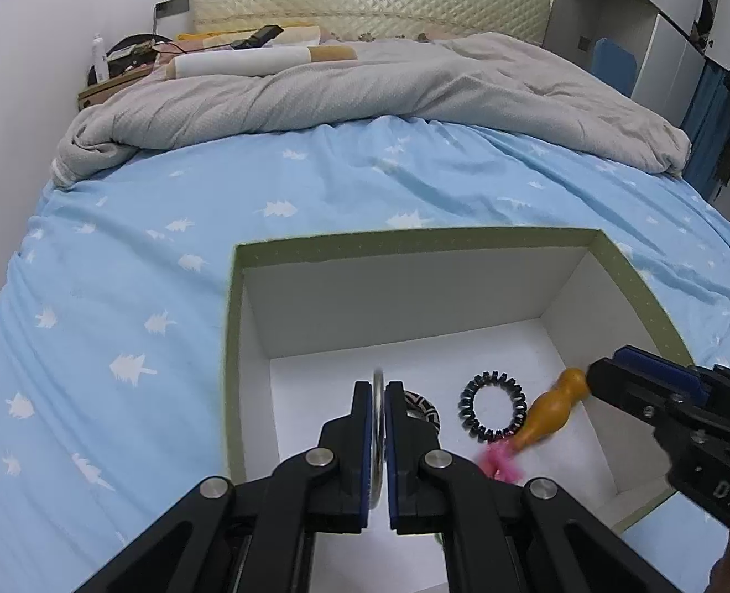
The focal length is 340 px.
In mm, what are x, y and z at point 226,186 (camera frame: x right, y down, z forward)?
(-165, -131, 365)

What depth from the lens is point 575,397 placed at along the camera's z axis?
204 mm

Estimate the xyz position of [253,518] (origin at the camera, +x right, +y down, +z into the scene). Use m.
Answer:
(-0.025, 0.049, 0.061)

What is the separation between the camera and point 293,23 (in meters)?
1.085

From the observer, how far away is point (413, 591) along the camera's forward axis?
0.138m

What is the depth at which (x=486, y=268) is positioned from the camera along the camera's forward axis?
20.3 cm

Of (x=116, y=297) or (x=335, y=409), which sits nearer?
(x=335, y=409)

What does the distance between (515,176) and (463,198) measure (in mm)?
137

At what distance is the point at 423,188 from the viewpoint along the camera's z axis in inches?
14.80

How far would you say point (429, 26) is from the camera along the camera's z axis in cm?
118.2

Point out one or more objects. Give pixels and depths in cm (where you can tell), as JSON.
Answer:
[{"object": "black spiral hair tie", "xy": [492, 405]}, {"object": "pink tassel", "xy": [500, 466], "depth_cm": 18.8}, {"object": "thin silver bangle", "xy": [379, 383]}, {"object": "grey duvet", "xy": [370, 90], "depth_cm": 47.5}, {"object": "orange gourd-shaped charm", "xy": [550, 408], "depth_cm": 19.9}, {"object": "black-and-white patterned bangle", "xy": [426, 408]}]

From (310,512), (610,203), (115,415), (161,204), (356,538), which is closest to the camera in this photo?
(310,512)

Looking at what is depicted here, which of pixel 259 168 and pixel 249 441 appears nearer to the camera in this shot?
pixel 249 441

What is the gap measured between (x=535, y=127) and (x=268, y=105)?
0.482m

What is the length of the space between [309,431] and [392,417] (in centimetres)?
12.3

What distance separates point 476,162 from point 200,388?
435 mm

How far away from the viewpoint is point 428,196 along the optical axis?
1.220 ft

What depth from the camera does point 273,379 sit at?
22.0 cm
